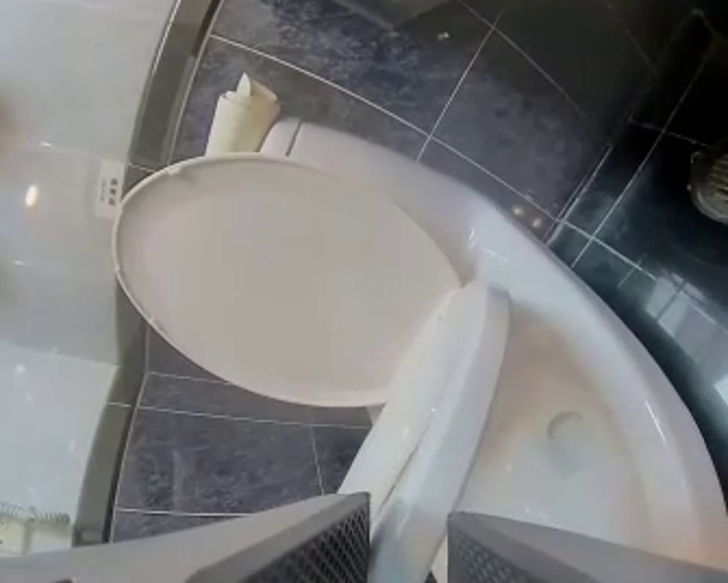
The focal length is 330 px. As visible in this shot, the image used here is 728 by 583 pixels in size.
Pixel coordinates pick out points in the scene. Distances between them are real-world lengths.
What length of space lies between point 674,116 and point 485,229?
1.894ft

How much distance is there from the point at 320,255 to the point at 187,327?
228 mm

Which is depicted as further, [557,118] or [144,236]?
[557,118]

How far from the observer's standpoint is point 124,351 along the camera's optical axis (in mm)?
685

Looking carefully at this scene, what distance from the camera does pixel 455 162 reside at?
2.020 ft

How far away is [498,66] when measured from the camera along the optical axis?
0.523m

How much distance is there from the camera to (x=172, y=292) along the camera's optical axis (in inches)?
17.20

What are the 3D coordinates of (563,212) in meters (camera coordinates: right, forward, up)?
(0.481, 0.718, 0.209)

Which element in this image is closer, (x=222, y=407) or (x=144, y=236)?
(x=144, y=236)

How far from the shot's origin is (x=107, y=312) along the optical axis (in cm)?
62.7

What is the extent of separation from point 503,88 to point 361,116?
270 millimetres

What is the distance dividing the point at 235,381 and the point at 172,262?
20.2 centimetres

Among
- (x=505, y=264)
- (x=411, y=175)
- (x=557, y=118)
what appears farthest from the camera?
(x=557, y=118)

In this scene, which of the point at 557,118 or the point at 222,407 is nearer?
the point at 557,118

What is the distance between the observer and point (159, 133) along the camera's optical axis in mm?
489

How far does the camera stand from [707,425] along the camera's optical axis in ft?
1.129

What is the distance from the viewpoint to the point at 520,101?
562mm

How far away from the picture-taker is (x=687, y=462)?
14.8 centimetres

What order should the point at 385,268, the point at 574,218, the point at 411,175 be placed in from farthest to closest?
the point at 574,218, the point at 411,175, the point at 385,268

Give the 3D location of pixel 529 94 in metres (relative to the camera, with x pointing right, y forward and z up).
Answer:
(0.305, 0.557, 0.394)

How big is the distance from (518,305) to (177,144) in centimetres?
56.8

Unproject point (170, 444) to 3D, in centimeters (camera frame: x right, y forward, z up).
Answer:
(-40.3, 58.6, -29.6)

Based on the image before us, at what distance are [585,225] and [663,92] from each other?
14.62 inches
